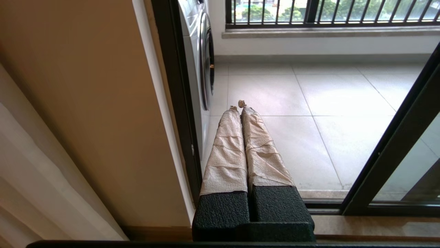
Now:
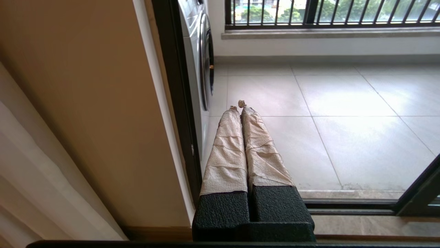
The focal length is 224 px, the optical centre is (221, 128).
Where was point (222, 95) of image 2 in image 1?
[223, 94]
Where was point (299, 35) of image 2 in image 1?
[300, 35]
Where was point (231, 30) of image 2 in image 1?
[232, 29]
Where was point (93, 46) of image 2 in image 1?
[92, 46]
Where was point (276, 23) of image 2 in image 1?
[277, 22]
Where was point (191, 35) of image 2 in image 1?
[191, 34]
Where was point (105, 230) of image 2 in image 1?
[105, 230]
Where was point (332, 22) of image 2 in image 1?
[333, 21]
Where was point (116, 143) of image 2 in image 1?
[116, 143]
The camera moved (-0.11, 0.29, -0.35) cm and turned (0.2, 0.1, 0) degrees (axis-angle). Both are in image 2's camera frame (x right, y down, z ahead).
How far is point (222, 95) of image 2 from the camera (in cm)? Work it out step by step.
Same point in image 1: (223, 94)
Lens distortion: small
Corrected for the turn = (223, 94) rotated by (-0.2, -0.1, 0) degrees = (223, 95)
Parallax in x = 223 − 222 = 1 px, too small to triangulate
Estimated depth ≈ 190.1 cm
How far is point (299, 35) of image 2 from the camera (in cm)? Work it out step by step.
Same point in image 1: (300, 35)
Lens distortion: small
Corrected for the turn = (300, 35) rotated by (-0.2, -0.1, 0) degrees = (299, 36)
Parallax in y = 36 − 35 = 1 px, too small to triangulate
Estimated depth ≈ 223.6 cm
